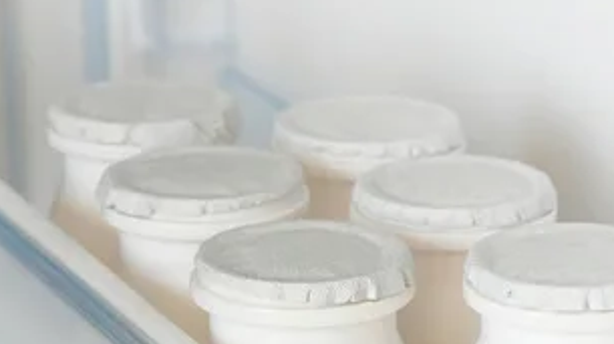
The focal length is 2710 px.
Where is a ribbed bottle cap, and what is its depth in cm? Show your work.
Pixel: (302, 266)
Edges: (196, 266), (411, 266)
Size in pixels = 411 − 196 = 215 px
True size ≈ 4.0 cm
Distance from the camera = focal length × true size ÷ size in pixels = 2710 × 4.0 ÷ 215 = 50.4 cm
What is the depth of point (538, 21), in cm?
64.3
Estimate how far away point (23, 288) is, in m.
0.539
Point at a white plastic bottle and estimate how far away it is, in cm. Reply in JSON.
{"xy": [325, 342], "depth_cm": 49.6}
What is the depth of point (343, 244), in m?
0.519
